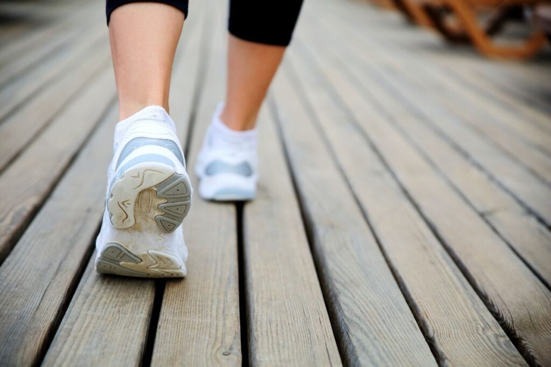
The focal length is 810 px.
- Determine whether the white sneaker at (145, 200) is narrower than 4 cm. Write 1 for yes and 0 for no.
- 0
- What's the actual width across the shoe heel at (153, 202)?
- 8 cm
- Looking at this photo, what's the depth of the shoe heel at (153, 202)?
- 78 cm
